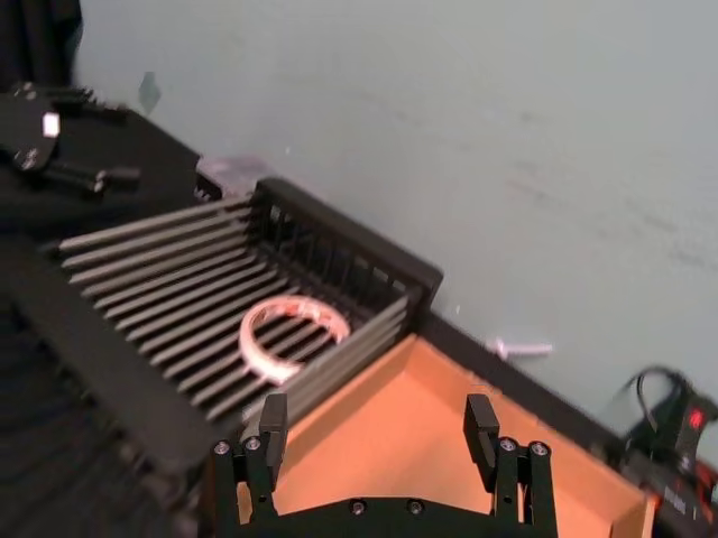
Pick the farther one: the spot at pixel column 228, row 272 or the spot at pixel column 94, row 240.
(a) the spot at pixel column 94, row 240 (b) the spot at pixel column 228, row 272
b
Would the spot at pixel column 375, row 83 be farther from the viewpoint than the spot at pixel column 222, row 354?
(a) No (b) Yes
b
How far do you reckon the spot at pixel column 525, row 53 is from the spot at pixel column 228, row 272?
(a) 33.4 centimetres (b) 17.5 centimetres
a
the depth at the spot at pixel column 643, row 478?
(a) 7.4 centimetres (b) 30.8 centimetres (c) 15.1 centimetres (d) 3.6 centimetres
b
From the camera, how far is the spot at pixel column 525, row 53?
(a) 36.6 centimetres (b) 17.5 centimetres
a
